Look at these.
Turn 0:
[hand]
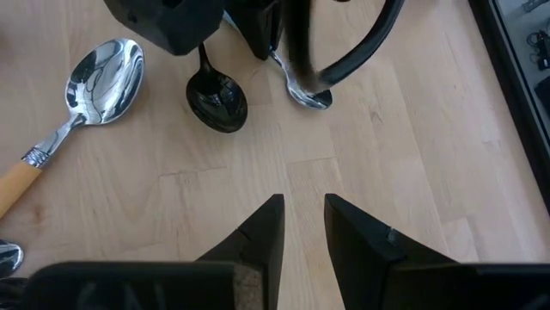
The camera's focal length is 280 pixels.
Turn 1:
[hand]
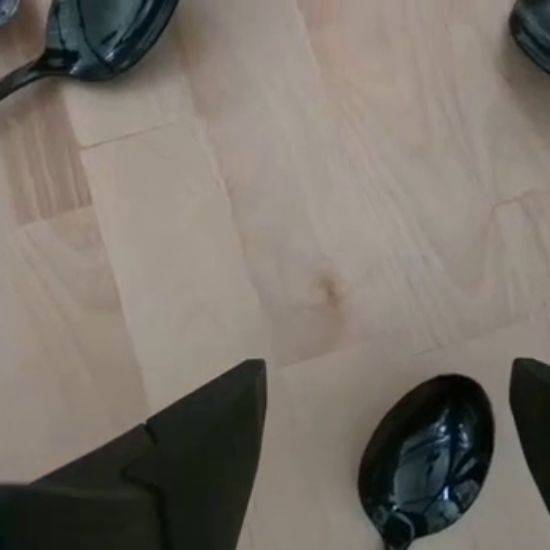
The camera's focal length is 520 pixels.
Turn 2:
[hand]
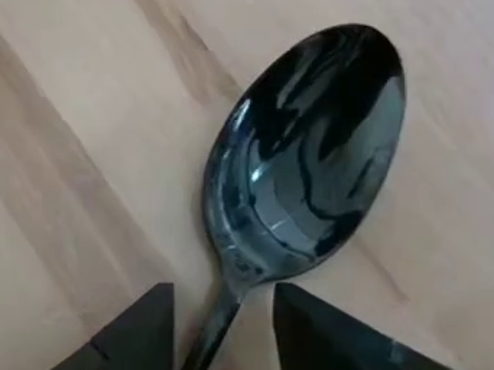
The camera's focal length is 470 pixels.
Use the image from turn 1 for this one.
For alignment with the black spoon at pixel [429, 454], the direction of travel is right.
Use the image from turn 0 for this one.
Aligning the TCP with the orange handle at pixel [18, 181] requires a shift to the left.
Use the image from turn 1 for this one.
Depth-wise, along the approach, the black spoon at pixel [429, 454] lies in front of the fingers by 3.5 centimetres.
